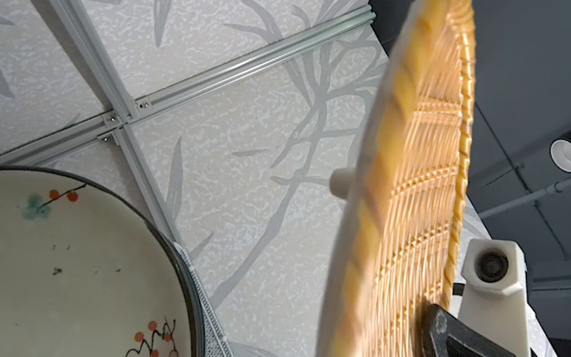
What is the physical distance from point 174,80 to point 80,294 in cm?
66.0

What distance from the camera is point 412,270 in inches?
6.84

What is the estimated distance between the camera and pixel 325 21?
946mm

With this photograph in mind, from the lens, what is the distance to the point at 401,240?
0.521ft

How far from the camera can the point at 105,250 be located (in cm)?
27.0

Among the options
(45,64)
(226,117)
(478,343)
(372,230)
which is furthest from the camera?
(226,117)

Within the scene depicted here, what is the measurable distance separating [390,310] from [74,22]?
544 millimetres

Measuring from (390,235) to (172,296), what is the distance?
0.530 feet

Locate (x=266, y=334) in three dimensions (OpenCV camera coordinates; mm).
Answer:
(-32, 267, 813)

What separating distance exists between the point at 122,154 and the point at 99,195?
0.616 metres

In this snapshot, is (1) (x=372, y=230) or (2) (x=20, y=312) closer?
(1) (x=372, y=230)

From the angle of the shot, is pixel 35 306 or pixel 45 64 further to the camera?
pixel 45 64

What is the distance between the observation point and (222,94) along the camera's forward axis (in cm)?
91.0

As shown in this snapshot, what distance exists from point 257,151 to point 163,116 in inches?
7.76

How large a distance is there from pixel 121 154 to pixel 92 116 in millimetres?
83

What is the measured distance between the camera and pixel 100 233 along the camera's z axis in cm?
27.0

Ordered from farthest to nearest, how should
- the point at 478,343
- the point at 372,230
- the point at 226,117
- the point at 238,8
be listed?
1. the point at 226,117
2. the point at 238,8
3. the point at 478,343
4. the point at 372,230

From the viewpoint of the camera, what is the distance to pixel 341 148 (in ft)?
3.001

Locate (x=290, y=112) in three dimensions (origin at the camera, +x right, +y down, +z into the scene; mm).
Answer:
(14, -131, 920)

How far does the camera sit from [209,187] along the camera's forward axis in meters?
0.865

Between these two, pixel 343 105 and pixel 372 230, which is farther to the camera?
pixel 343 105

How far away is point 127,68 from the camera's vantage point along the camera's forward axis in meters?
0.757

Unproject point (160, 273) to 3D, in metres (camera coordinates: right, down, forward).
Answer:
(-0.074, 0.053, 0.267)
